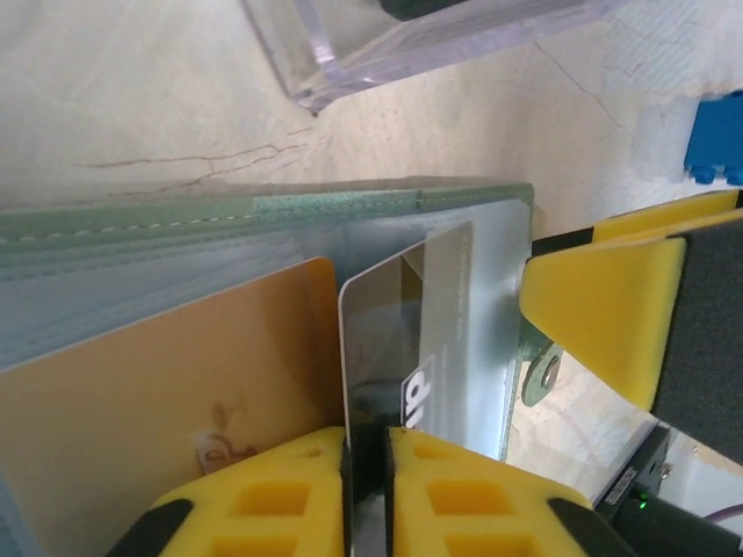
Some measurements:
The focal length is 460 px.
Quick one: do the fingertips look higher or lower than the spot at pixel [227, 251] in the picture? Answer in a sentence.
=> In the picture, the fingertips appear lower than the spot at pixel [227, 251].
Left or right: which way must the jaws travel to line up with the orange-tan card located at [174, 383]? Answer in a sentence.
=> With the gripper as reference, the orange-tan card located at [174, 383] sits to the left.
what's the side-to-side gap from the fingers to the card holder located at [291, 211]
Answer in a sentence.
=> The lateral move that lines the hand up with the card holder located at [291, 211] is 1.5 centimetres to the left.
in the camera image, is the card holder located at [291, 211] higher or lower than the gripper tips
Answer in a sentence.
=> The card holder located at [291, 211] is higher in the camera image.
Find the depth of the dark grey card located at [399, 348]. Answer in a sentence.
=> The dark grey card located at [399, 348] sits 9.8 centimetres from the camera.
